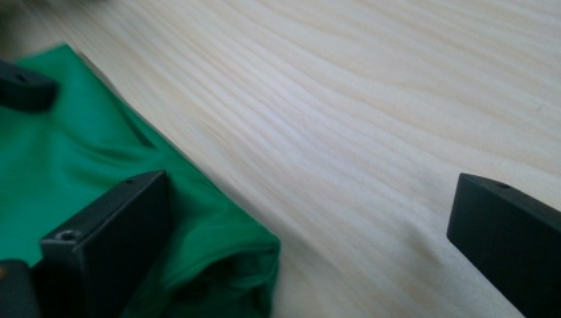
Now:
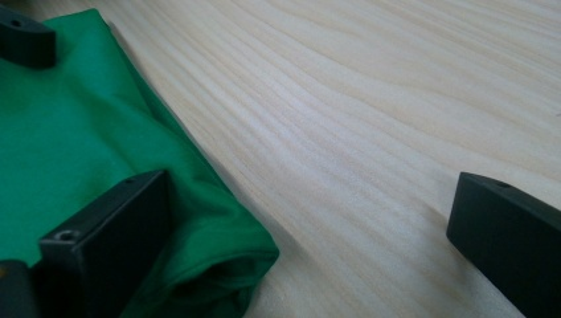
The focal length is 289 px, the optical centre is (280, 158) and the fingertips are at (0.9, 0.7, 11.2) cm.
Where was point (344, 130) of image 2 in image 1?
[349, 130]
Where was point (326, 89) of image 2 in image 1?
[329, 91]
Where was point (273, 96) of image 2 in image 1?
[279, 99]
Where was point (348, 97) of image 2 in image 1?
[350, 98]
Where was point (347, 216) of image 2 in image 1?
[357, 210]
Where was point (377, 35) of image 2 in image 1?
[373, 37]
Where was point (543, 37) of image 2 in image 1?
[523, 36]
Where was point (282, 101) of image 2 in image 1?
[289, 104]
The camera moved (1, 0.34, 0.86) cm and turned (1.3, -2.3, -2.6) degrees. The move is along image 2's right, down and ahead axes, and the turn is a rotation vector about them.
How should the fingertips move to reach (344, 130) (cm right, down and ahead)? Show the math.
Same point in image 1: (349, 130)
Lens distortion: small
Corrected for the turn = (349, 130) rotated by (-1.3, 2.3, 2.6) degrees = (362, 140)
Disparity in x = 362 − 344 = 18 px
Pixels from centre = 362 − 280 = 82 px
Depth = (focal length × move right − pixels from centre × move ahead) ÷ disparity = (289 × 1 − 82 × 0.86) ÷ 18 = (289 − 70.52) ÷ 18 = 218.48 ÷ 18 = 12.1 cm
Right of the camera = (x − centre x) × depth ÷ focal length = (344 − 280) × 12.1 ÷ 289 = 2.7 cm
Down from the camera = (y − centre y) × depth ÷ focal length = (130 − 158) × 12.1 ÷ 289 = -1.2 cm
Offset = (right, down, depth) − fingertips = (2.7, -1.2, 12.1) − (0.9, 0.7, 11.2) = (1.8, -1.9, 0.9) cm
Is that point where the fingertips would close? maybe
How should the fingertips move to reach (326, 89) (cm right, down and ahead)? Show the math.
Same point in image 1: (329, 91)
Lens distortion: small
Corrected for the turn = (329, 91) rotated by (-1.3, 2.3, 2.6) degrees = (344, 100)
Disparity in x = 344 − 326 = 18 px
Pixels from centre = 344 − 280 = 64 px
Depth = (focal length × move right − pixels from centre × move ahead) ÷ disparity = (289 × 1 − 64 × 0.86) ÷ 18 = (289 − 55.04) ÷ 18 = 233.96 ÷ 18 = 13.0 cm
Right of the camera = (x − centre x) × depth ÷ focal length = (326 − 280) × 13.0 ÷ 289 = 2.1 cm
Down from the camera = (y − centre y) × depth ÷ focal length = (89 − 158) × 13.0 ÷ 289 = -3.1 cm
Offset = (right, down, depth) − fingertips = (2.1, -3.1, 13.0) − (0.9, 0.7, 11.2) = (1.2, -3.8, 1.8) cm
Is that point where the fingertips would close? no
